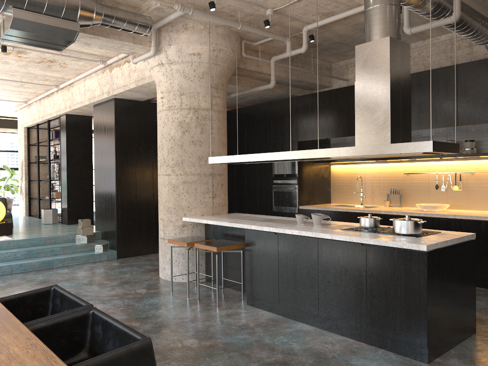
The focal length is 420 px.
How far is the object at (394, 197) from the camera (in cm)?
746.6
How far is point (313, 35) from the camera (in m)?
6.347
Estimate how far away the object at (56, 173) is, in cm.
1161.0
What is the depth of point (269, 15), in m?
5.721
